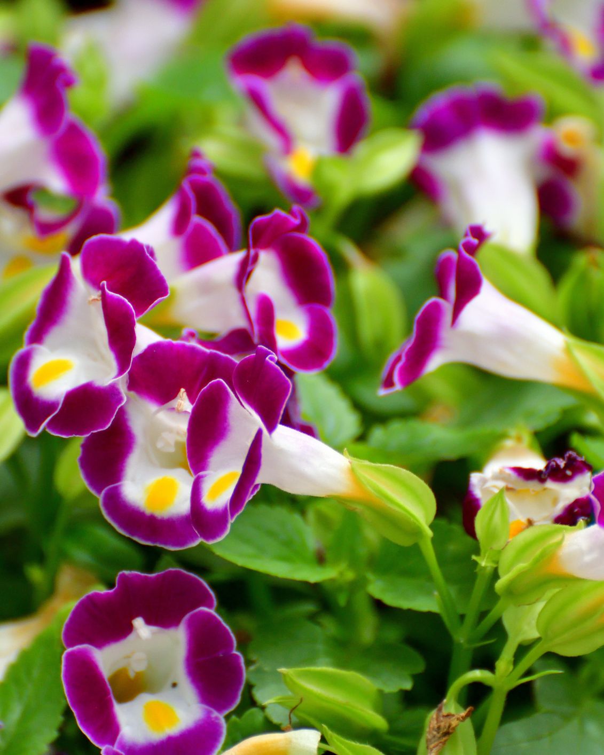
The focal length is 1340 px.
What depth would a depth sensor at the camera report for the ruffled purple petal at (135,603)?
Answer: about 0.191 m
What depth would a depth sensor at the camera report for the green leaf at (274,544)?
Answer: about 0.199 m
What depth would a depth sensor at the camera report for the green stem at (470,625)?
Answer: about 0.187 m
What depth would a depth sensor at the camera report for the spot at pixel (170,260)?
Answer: about 0.219 m
